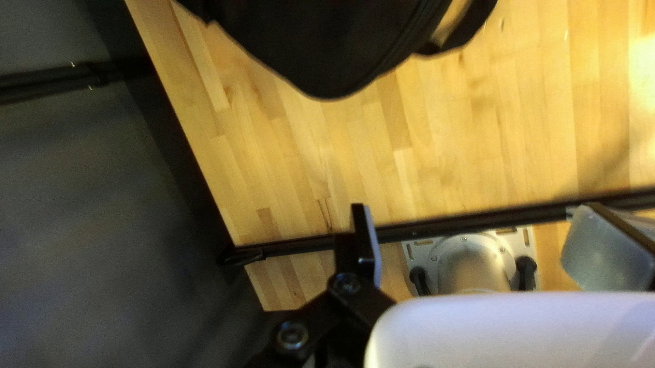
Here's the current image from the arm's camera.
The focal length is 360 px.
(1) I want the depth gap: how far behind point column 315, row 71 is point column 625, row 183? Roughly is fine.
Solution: Along the optical axis, point column 625, row 183 is offset behind point column 315, row 71 by 6 cm.
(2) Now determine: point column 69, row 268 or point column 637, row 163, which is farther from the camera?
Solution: Given point column 69, row 268 and point column 637, row 163, the farther one from the lens is point column 69, row 268.
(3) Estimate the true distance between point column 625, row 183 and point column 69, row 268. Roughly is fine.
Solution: The distance separating point column 625, row 183 and point column 69, row 268 is roughly 79 cm.
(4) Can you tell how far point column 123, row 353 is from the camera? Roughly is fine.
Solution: The distance from the camera to point column 123, row 353 is 60 cm.
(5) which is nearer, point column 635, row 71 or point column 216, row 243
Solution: For point column 635, row 71 versus point column 216, row 243, closer to the camera is point column 635, row 71.
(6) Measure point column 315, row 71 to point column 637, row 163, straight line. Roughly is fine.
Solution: Straight-line distance, point column 315, row 71 to point column 637, row 163: 41 cm.
